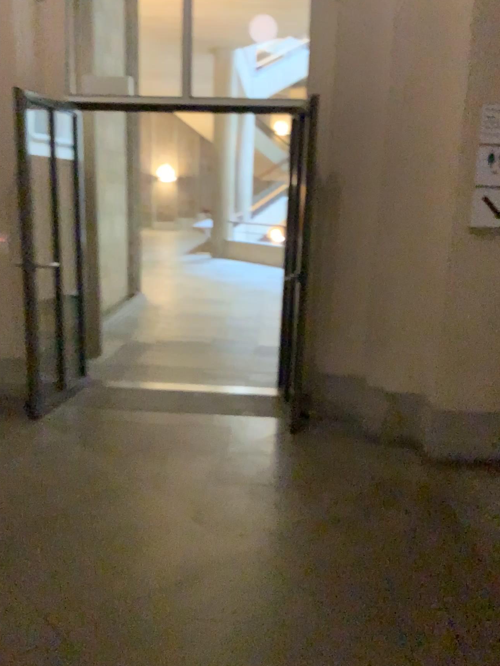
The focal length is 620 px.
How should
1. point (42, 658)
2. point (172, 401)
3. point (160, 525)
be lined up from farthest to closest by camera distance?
point (172, 401), point (160, 525), point (42, 658)

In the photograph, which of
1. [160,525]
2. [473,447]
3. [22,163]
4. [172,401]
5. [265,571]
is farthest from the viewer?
[172,401]

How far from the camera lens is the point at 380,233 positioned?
3882 mm

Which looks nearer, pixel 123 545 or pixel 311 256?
pixel 123 545

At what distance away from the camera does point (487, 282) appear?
3.44 meters

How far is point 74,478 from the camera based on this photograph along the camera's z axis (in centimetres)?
334

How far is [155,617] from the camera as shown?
89.7 inches

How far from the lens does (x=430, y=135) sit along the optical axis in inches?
142

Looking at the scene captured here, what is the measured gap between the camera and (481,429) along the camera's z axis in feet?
11.9

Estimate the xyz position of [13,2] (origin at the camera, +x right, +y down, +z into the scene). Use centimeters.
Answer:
(-155, -216, 403)

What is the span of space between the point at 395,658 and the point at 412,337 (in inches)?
83.4

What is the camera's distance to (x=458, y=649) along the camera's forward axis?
7.16ft

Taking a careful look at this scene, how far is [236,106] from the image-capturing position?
455 centimetres

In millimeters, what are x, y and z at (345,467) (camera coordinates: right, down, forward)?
(551, 772, 3591)

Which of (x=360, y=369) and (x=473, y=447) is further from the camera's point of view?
(x=360, y=369)

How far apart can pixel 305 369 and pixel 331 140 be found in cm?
156

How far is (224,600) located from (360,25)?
334 centimetres

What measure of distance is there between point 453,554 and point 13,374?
304 centimetres

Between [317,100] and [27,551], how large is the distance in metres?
3.10

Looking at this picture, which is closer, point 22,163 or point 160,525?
point 160,525

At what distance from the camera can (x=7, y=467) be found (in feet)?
11.3

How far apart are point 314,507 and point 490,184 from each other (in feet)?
6.33

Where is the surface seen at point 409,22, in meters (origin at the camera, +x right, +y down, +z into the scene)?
(0.92, -1.80, 3.59)
